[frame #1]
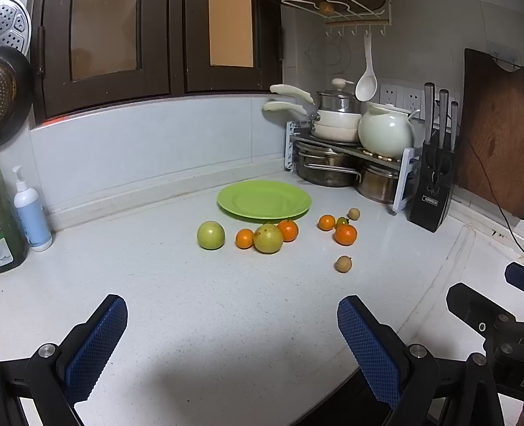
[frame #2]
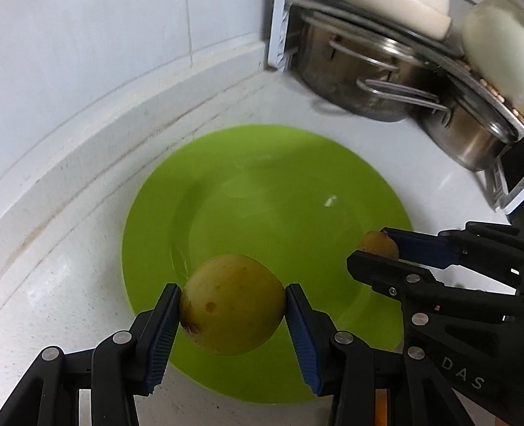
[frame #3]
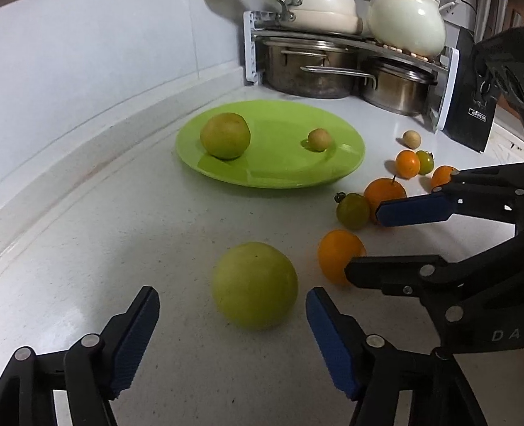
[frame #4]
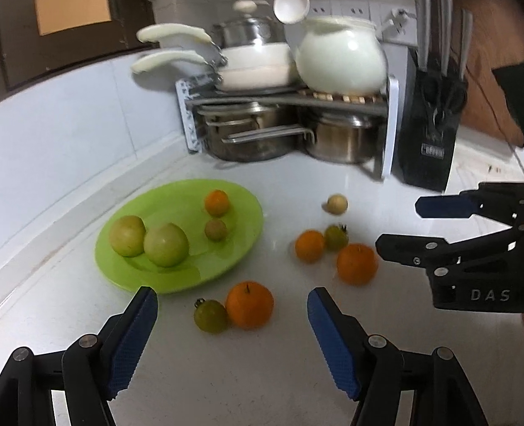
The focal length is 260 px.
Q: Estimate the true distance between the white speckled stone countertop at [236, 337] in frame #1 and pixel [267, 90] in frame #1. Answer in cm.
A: Roughly 76.8 centimetres
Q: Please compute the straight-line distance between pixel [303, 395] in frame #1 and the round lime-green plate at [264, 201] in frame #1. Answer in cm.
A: Roughly 46.9 centimetres
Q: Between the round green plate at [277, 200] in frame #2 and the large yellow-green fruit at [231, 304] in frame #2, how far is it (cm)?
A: Roughly 12.3 centimetres
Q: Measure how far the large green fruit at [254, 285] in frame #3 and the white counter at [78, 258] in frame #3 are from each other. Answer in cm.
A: Roughly 16.2 centimetres
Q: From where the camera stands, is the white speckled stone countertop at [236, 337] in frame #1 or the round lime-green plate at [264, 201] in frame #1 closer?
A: The white speckled stone countertop
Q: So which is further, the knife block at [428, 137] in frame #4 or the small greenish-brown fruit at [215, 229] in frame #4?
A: The knife block
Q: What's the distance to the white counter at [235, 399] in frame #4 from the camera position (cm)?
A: Roughly 15.5 centimetres
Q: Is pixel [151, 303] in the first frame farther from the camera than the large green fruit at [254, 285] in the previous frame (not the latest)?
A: Yes
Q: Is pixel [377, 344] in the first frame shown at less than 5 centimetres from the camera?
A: No
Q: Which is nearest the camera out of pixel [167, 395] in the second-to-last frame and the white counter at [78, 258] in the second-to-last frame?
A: Pixel [167, 395] in the second-to-last frame
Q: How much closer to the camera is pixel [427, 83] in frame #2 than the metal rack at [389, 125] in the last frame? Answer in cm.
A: 6.8 centimetres
